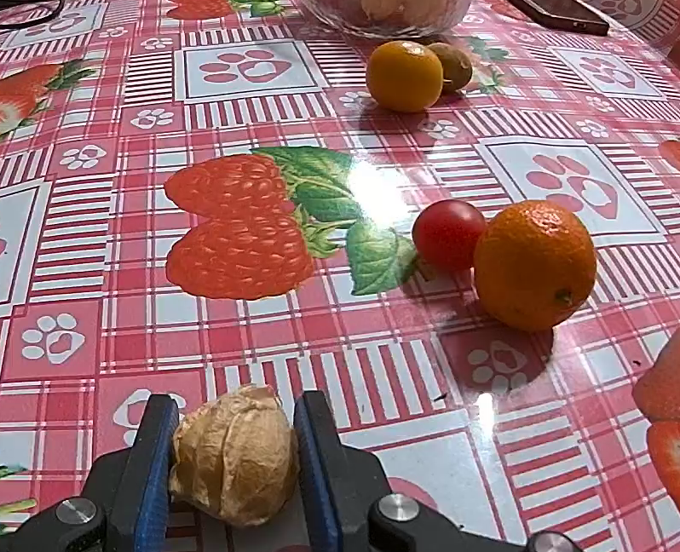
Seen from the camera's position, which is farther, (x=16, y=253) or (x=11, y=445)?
(x=16, y=253)

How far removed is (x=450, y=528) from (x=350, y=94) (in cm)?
21.1

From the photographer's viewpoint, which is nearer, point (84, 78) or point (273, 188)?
point (273, 188)

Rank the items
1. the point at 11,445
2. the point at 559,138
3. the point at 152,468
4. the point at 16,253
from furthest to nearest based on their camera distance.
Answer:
the point at 559,138, the point at 16,253, the point at 11,445, the point at 152,468

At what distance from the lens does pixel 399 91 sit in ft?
0.72

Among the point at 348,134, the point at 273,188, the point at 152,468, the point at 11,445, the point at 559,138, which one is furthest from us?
the point at 559,138

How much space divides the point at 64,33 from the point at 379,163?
0.821ft

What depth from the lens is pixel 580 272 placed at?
0.14 metres

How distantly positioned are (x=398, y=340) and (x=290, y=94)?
0.14 m

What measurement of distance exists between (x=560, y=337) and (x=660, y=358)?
41 millimetres

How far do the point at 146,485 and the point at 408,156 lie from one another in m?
0.17

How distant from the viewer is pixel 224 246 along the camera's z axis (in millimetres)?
167

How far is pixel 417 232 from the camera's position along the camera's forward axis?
0.535ft

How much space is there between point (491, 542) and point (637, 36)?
1.551 ft

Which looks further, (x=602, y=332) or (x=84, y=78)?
(x=84, y=78)

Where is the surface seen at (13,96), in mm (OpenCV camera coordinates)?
(-174, -101, 234)

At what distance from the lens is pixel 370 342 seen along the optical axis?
0.480 feet

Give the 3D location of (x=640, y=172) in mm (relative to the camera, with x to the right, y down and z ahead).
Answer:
(153, -50, 228)

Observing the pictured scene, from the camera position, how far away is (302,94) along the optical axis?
24.0 centimetres

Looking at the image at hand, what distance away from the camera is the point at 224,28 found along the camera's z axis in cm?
29.7

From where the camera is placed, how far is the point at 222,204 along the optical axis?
0.594 feet

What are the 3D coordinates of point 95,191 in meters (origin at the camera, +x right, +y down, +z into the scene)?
(-0.091, -0.033, 0.180)

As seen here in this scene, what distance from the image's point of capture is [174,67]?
25.6 cm
